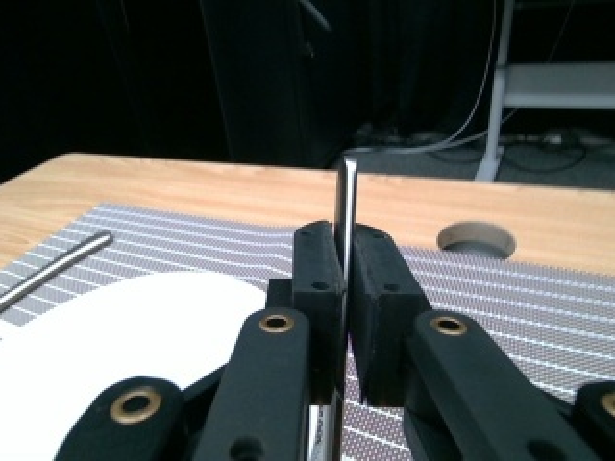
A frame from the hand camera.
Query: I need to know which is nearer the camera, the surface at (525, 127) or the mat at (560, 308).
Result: The mat at (560, 308).
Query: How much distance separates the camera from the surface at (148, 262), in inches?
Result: 12.8 in.
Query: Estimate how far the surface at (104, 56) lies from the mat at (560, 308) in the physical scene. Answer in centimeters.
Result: 139.9 cm.
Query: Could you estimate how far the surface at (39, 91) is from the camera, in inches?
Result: 46.1 in.
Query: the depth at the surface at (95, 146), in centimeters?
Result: 135.3 cm.
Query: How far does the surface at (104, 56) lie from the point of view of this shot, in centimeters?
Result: 125.7 cm.
